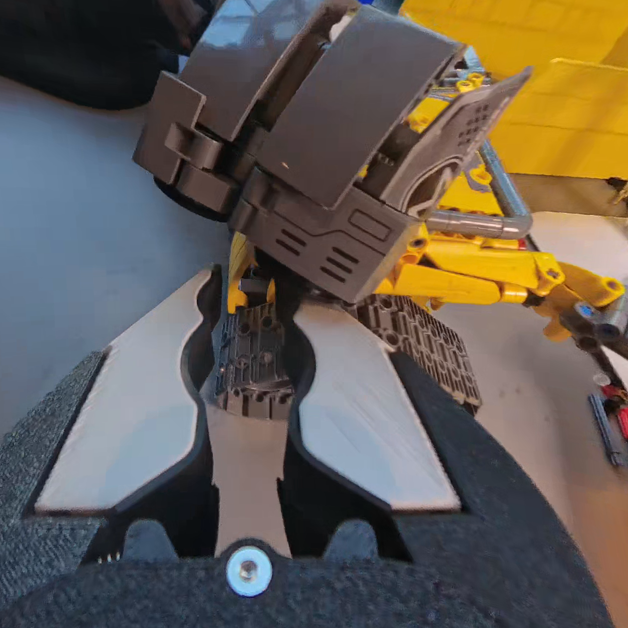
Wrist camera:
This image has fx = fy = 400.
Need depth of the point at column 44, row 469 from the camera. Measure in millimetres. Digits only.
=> 62
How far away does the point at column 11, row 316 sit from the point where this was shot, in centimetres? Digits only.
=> 18.8
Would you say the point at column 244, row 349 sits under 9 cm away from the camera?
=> No.
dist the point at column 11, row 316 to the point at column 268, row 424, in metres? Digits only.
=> 0.145
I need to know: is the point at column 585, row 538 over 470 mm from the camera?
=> No.
